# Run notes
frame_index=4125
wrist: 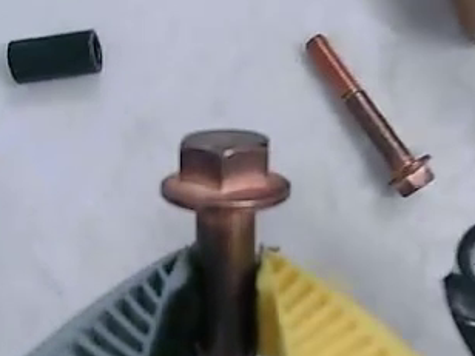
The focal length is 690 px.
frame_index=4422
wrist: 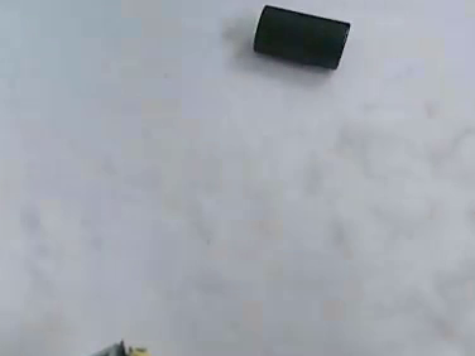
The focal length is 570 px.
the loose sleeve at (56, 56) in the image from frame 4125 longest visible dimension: 3.5 cm
